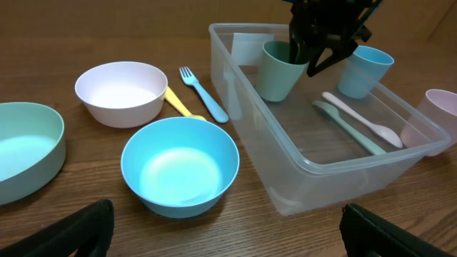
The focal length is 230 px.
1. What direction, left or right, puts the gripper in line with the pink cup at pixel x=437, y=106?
Easy: right.
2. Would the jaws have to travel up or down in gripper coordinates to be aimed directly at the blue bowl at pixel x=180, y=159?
You'd move down.
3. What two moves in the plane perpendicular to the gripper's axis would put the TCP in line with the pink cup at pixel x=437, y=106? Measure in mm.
The gripper should go 267 millimetres right and 31 millimetres down.
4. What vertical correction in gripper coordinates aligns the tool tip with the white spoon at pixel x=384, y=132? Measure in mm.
It's 58 millimetres down in the gripper's frame.
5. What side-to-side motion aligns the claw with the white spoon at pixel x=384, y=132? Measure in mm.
194 millimetres right, approximately.
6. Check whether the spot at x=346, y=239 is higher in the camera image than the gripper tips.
No.
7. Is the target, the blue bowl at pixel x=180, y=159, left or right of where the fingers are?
That's left.
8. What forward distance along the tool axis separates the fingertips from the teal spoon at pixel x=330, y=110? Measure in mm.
312 millimetres forward.
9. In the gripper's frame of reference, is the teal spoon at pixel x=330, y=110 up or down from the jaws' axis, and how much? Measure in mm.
Move the gripper 78 millimetres down.
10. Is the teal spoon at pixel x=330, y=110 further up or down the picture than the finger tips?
In the picture, the teal spoon at pixel x=330, y=110 appears further up.
